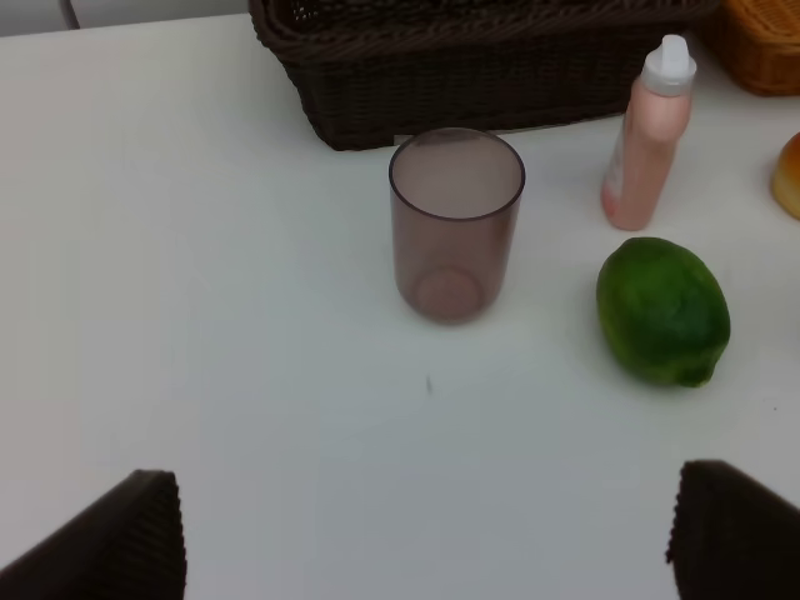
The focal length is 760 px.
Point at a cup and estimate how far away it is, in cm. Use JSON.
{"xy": [456, 225], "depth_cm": 39.1}
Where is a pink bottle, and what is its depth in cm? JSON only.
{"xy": [649, 139], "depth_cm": 45.0}
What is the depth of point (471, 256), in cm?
41.4
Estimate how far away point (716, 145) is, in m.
0.569
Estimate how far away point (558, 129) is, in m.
0.580
